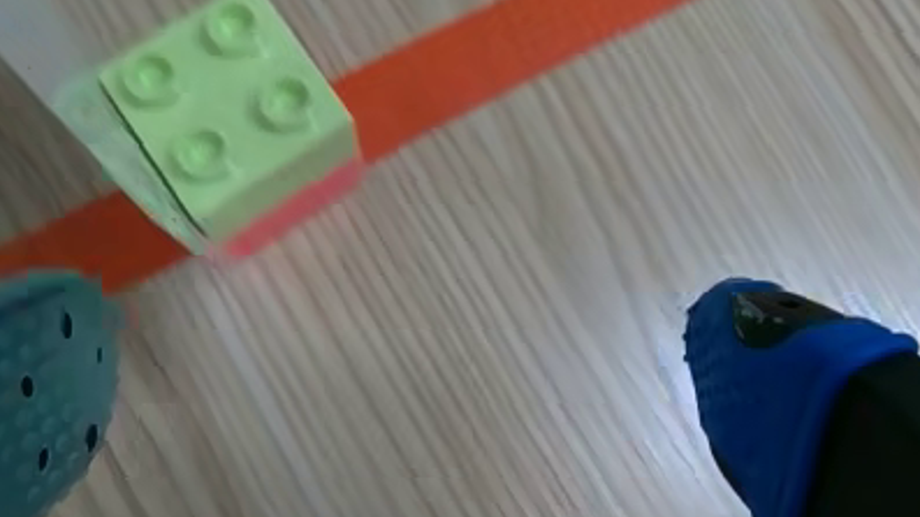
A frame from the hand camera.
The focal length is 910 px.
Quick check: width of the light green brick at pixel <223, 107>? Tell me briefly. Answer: About 3.1 centimetres, judging by the image.
